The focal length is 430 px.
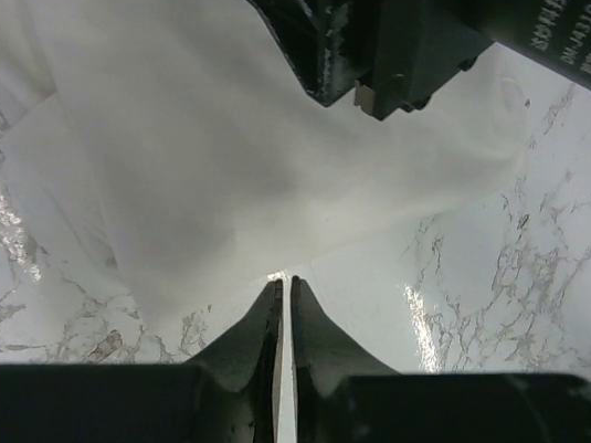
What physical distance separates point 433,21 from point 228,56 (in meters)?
0.108

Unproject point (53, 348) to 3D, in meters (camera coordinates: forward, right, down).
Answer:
(0.189, -0.108, 0.057)

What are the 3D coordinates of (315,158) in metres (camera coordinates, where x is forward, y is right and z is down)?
(0.184, 0.008, -0.026)

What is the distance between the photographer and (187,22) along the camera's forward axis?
0.570ft

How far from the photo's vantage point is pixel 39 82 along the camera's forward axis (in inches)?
6.36

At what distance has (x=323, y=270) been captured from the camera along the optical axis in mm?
243

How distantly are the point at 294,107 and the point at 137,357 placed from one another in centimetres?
14.0

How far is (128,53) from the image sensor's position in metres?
0.170

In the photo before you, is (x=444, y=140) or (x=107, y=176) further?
(x=444, y=140)

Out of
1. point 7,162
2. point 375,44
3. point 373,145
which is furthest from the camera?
point 373,145

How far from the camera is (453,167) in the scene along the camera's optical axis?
21.3 cm

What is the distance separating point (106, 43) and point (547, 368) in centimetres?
41.8

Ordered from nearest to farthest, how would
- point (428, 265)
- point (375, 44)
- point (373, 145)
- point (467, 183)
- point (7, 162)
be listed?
1. point (375, 44)
2. point (7, 162)
3. point (373, 145)
4. point (467, 183)
5. point (428, 265)

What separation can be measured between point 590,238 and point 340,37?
1.119 feet

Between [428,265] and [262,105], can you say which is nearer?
[262,105]

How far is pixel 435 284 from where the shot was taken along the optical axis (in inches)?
11.27

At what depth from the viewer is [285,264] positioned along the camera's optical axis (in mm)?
201

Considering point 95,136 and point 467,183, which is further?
point 467,183

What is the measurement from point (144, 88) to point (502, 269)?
0.267 m

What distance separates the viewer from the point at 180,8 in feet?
0.567

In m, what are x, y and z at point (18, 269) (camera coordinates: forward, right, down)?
(0.175, -0.114, 0.020)

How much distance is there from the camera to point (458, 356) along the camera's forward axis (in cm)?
31.9

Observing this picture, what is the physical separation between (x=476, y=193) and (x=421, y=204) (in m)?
0.035
